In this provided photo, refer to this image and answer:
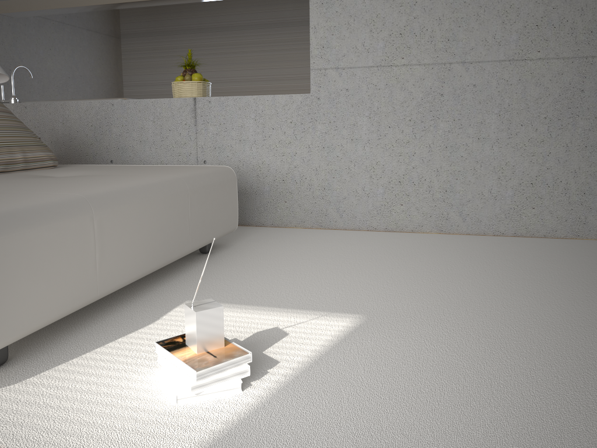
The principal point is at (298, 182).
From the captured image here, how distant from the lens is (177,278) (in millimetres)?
2648

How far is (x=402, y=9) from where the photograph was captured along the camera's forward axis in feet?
11.7

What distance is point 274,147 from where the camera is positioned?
12.9 feet

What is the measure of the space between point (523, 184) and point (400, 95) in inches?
40.5

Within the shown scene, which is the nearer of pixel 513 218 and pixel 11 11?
pixel 513 218

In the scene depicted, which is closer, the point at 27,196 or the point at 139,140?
the point at 27,196

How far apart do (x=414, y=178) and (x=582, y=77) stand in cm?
125

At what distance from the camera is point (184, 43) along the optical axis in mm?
8453

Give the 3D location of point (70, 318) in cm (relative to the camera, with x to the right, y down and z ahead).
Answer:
(-93, 55, 210)

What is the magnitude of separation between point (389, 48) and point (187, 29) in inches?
220

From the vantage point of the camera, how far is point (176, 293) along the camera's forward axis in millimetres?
2403

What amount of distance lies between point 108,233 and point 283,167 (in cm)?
199

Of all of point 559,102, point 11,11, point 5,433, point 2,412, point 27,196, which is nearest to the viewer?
point 5,433

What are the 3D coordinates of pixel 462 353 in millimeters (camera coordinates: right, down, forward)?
(549, 572, 1731)

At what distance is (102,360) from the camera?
1718 millimetres

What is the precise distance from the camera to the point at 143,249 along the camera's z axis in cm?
231

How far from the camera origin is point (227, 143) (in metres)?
4.03

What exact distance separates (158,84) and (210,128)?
5.04m

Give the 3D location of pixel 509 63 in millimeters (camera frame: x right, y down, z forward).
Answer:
(1403, -791, 3432)

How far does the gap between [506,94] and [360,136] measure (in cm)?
102

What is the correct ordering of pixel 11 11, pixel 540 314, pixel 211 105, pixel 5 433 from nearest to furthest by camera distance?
pixel 5 433 → pixel 540 314 → pixel 211 105 → pixel 11 11

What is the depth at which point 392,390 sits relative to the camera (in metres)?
1.49

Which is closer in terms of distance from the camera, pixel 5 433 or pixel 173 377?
pixel 5 433
